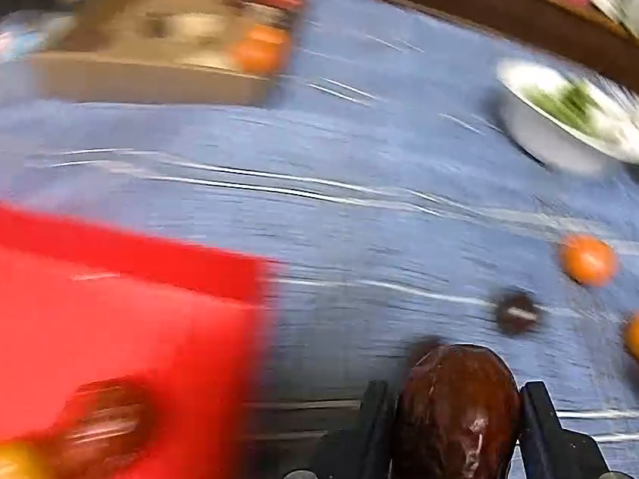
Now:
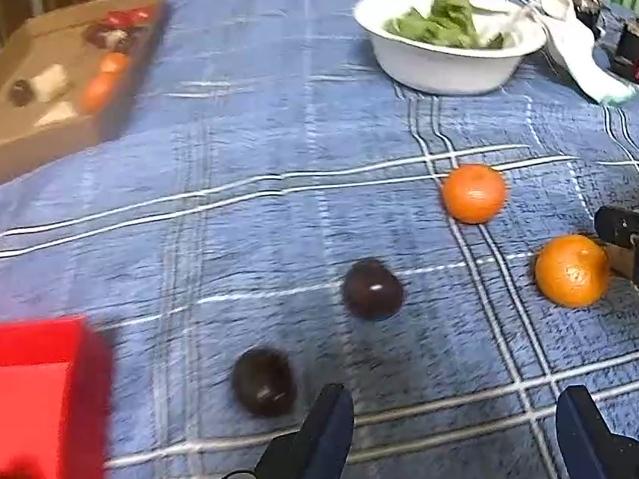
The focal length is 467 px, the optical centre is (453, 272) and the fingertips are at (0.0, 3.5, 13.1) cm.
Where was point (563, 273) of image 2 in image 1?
out of view
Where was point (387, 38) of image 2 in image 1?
[531, 109]
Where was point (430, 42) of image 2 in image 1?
[560, 120]
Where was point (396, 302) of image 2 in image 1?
[529, 328]
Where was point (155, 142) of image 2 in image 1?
[303, 125]
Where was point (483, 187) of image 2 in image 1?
[597, 256]
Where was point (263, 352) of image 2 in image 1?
[438, 338]
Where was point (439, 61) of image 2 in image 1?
[559, 138]
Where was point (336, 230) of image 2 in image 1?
[476, 256]
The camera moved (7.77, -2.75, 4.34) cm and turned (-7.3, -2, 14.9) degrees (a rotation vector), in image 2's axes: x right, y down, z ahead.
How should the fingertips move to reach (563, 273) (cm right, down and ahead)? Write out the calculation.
In image 1: out of view, so can't triangulate
Depth by eye ≈ 21.3 cm
Right of the camera = (x − centre x) × depth ÷ focal length = (563 − 453) × 21.3 ÷ 467 = 5.0 cm
Down from the camera = (y − centre y) × depth ÷ focal length = (273 − 272) × 21.3 ÷ 467 = 0.0 cm
From the fingertips = (right, down, depth) − fingertips = (5.0, 0.0, 21.3) − (0.0, 3.5, 13.1) = (5.0, -3.5, 8.2) cm
Between the fingers? no
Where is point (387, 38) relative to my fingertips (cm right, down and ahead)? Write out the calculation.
In image 1: (531, 109)
Lens distortion: too large to triangulate
Depth by eye ≈ 28.7 cm
Right of the camera ≈ -4.5 cm
Down from the camera ≈ -15.9 cm
From the fingertips = (right, down, depth) − fingertips = (-4.5, -15.9, 28.7) − (0.0, 3.5, 13.1) = (-4.5, -19.4, 15.6) cm
Between the fingers? no
